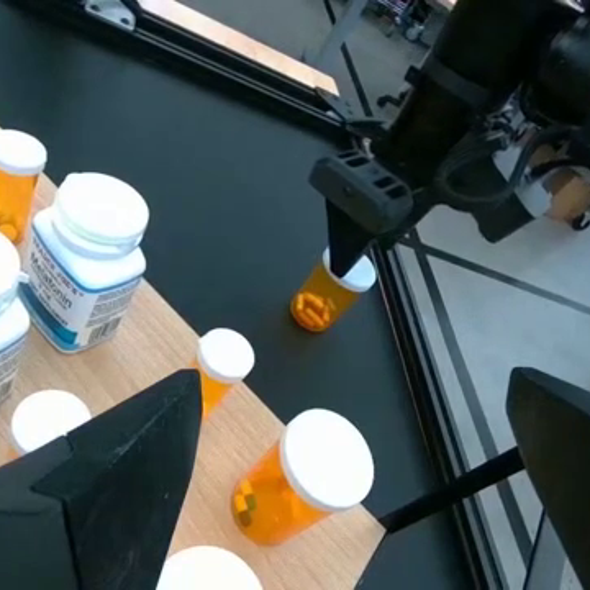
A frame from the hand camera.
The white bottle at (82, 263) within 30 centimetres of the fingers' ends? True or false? True.
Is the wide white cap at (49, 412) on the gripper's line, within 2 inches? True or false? False.
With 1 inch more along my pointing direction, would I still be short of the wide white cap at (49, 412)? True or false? True.
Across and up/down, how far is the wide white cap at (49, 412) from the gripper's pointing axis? Left by 10.0 centimetres / down by 4.8 centimetres.
